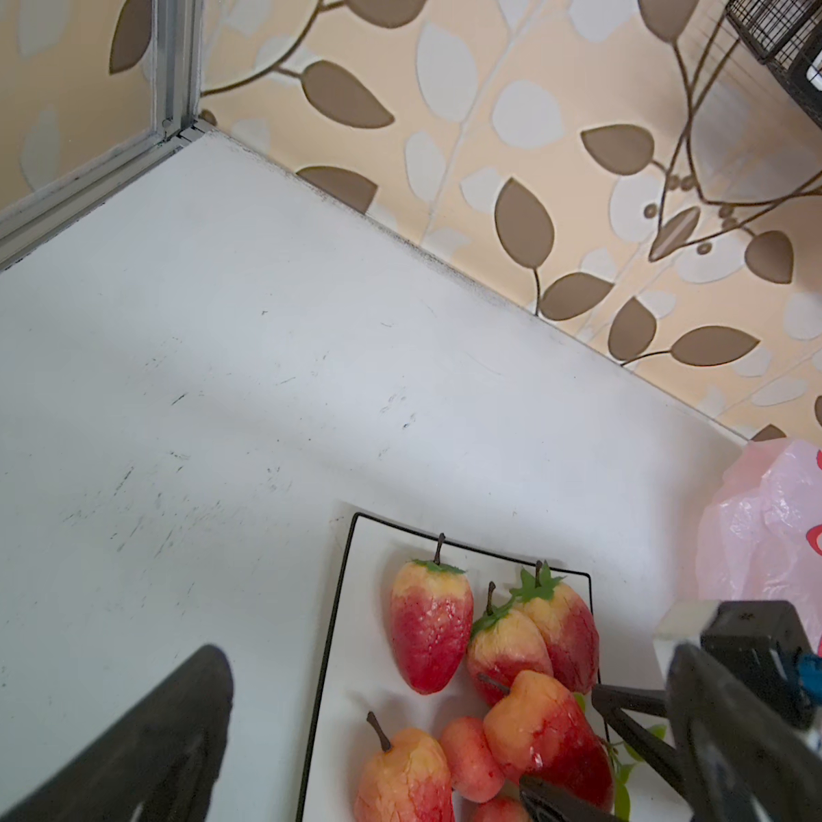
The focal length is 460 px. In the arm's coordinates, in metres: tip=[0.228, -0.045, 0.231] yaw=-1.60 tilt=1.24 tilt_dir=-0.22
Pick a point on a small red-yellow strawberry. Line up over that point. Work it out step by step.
Small red-yellow strawberry: pixel (505, 649)
Spot straight below the gripper: (246, 781)
Gap right in the image ~ 0.131 m
Gap up in the image ~ 0.063 m
Image right, in the arm's axes = (cos(yaw), sin(yaw)) = (cos(-1.60), sin(-1.60)) = (-0.029, -1.000)
Image up, in the arm's axes = (-sin(yaw), cos(yaw)) = (1.000, -0.029)
Move = gap right * image right + gap up * image up = 0.131 * (-0.029, -1.000) + 0.063 * (1.000, -0.029) = (0.059, -0.133) m
New position = tip + move = (0.228, -0.045) + (0.059, -0.133) = (0.287, -0.178) m
Length of the move = sqrt(0.059**2 + (-0.133)**2) = 0.145 m
Already lined up (within 0.02 m)? 0.145 >= 0.02, so no
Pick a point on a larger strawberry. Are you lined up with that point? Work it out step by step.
Larger strawberry: pixel (546, 597)
Spot straight below the gripper: (246, 781)
Gap right in the image ~ 0.171 m
Gap up in the image ~ 0.101 m
Image right, in the arm's axes = (cos(yaw), sin(yaw)) = (cos(-1.60), sin(-1.60)) = (-0.029, -1.000)
Image up, in the arm's axes = (-sin(yaw), cos(yaw)) = (1.000, -0.029)
Move = gap right * image right + gap up * image up = 0.171 * (-0.029, -1.000) + 0.101 * (1.000, -0.029) = (0.096, -0.174) m
New position = tip + move = (0.228, -0.045) + (0.096, -0.174) = (0.324, -0.219) m
Length of the move = sqrt(0.096**2 + (-0.174)**2) = 0.199 m
Lined up (within 0.02 m)? 0.199 >= 0.02, so no
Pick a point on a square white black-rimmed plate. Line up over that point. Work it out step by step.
Square white black-rimmed plate: pixel (359, 686)
Spot straight below the gripper: (246, 781)
Gap right in the image ~ 0.054 m
Gap up in the image ~ 0.045 m
Image right, in the arm's axes = (cos(yaw), sin(yaw)) = (cos(-1.60), sin(-1.60)) = (-0.029, -1.000)
Image up, in the arm's axes = (-sin(yaw), cos(yaw)) = (1.000, -0.029)
Move = gap right * image right + gap up * image up = 0.054 * (-0.029, -1.000) + 0.045 * (1.000, -0.029) = (0.043, -0.055) m
New position = tip + move = (0.228, -0.045) + (0.043, -0.055) = (0.271, -0.100) m
Length of the move = sqrt(0.043**2 + (-0.055)**2) = 0.070 m
Already lined up (within 0.02 m)? 0.070 >= 0.02, so no
